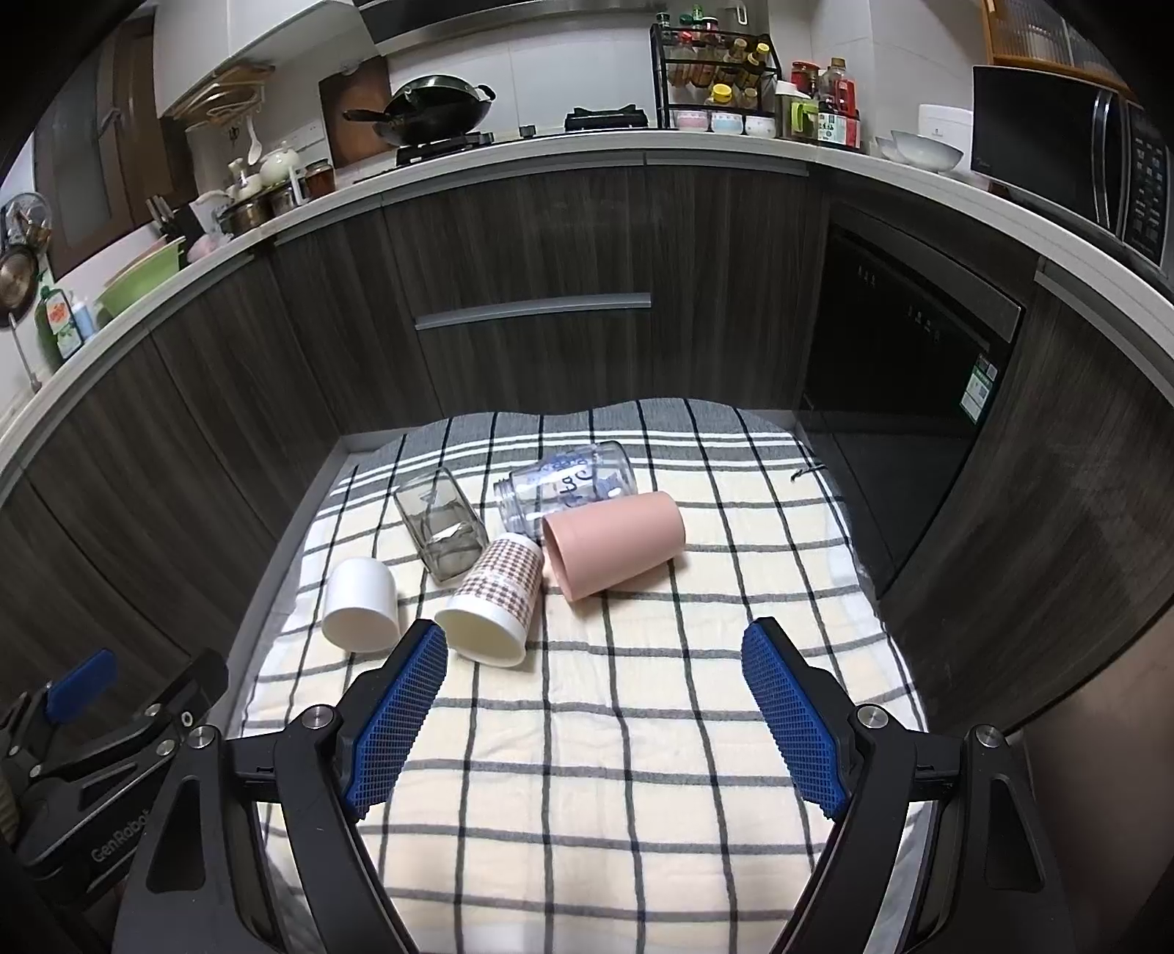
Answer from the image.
(1) Does the pink cup located at 601,544 come in narrower than 9 cm? True or false?
Solution: True.
(2) For moving the pink cup located at 601,544 to the cloth located at 593,796, state the direction in the image: up or down.
Solution: Down.
(3) To move the pink cup located at 601,544 onto the spot where the paper cup located at 483,621 is, which way and how far in camera left/right, up/down and forward/back? Measure in centimeters. No need to be exact.
Solution: Left by 8 cm, then down by 5 cm, then back by 4 cm.
